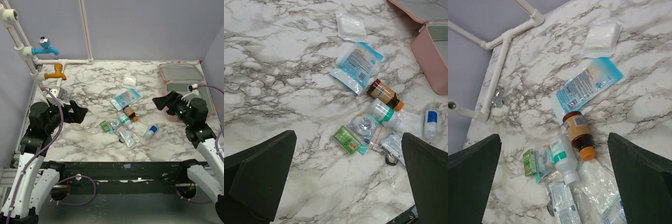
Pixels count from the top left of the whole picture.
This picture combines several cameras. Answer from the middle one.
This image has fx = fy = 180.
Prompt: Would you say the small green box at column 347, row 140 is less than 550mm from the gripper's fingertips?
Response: Yes

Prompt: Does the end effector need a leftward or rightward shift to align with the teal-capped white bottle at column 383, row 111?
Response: Right

